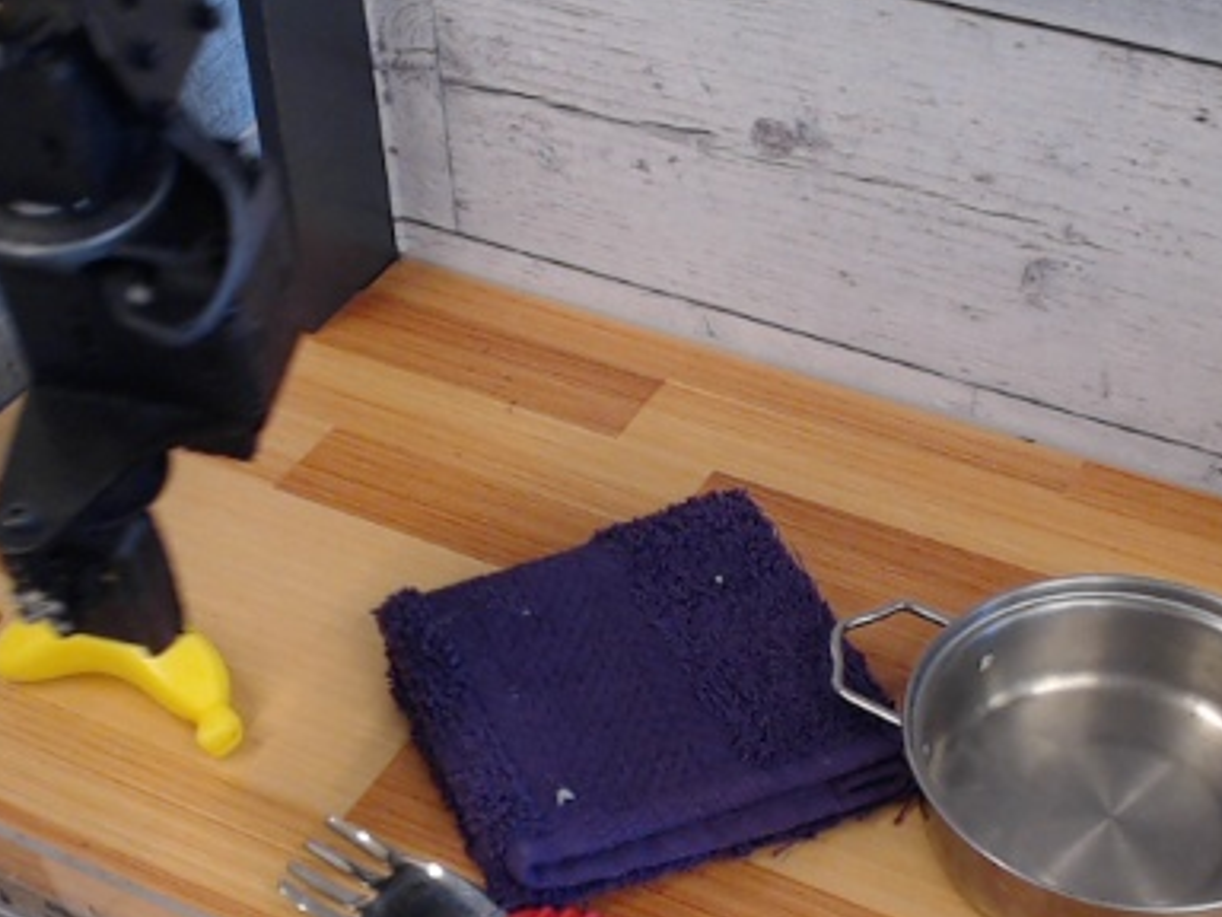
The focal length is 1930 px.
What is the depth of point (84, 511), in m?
0.37
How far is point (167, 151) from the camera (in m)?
0.35
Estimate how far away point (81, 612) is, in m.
0.41
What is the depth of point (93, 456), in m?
0.36
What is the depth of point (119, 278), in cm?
34.5
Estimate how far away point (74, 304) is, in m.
0.35
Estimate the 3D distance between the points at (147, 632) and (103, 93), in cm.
12.0
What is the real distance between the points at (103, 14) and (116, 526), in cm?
10.8
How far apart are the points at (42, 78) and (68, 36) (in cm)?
0.8
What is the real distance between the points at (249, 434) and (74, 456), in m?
0.08
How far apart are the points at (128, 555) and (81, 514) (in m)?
0.01
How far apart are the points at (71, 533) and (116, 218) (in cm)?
6.5
